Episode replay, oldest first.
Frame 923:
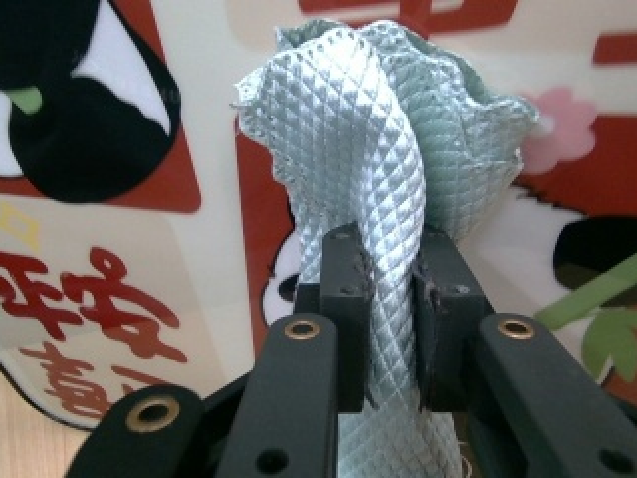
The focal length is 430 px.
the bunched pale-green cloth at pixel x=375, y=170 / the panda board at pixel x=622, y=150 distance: 2 inches.
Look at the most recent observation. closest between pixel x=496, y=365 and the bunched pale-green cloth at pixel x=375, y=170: Pixel x=496, y=365.
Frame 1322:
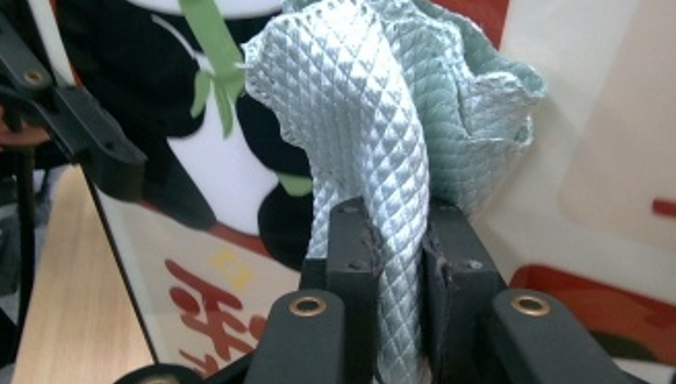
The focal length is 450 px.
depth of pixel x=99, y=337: 12 inches.
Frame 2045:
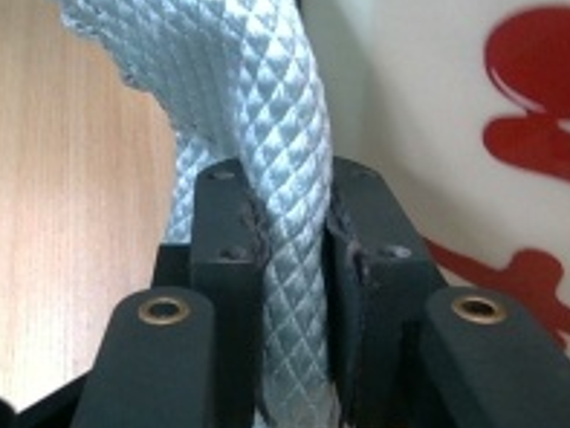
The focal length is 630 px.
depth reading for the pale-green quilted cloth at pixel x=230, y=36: 3 inches.
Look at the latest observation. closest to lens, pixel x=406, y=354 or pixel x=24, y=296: Pixel x=406, y=354.
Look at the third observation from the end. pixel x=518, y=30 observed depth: 3 inches.
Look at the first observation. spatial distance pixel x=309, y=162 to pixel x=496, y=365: 2 inches.
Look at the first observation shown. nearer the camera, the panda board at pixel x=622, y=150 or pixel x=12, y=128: The panda board at pixel x=622, y=150.
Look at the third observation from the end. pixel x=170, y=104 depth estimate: 4 inches.
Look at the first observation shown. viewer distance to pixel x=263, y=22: 3 inches.
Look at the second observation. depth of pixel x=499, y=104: 3 inches.
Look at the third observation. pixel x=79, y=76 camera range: 9 inches.
